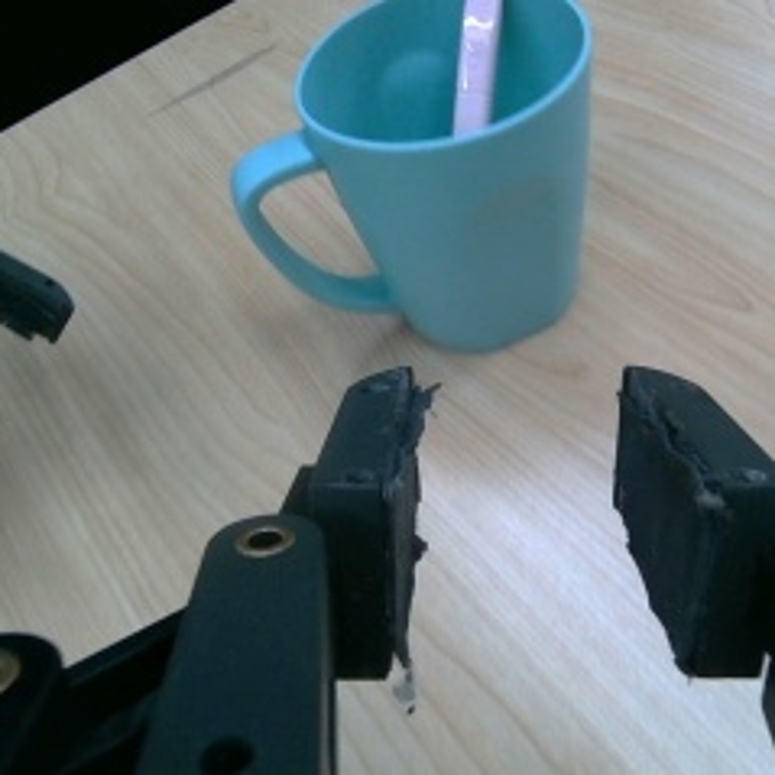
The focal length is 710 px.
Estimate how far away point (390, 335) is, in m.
0.279
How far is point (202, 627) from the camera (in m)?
0.058
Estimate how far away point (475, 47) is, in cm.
22.0
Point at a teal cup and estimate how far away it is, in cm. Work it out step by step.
Position in the image: (462, 202)
Edges: (235, 165), (585, 179)
Size in the image = √((585 - 235)² + (179 - 165)²) = 350 px
Real size ≈ 10.5 cm
Depth = focal length · real size / size in the image = 710 · 10.5 / 350 = 21.3 cm
